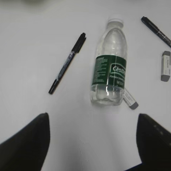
Input: After a 11 cm push forward along its pointing axis, is the end effector still shy of the grey-white eraser at pixel (130, 100)? (Y/N)
Output: Y.
Input: How much left-right adjustment before the fingers are lined up with the grey-white eraser at pixel (130, 100)?
Output: Right: 7.7 cm.
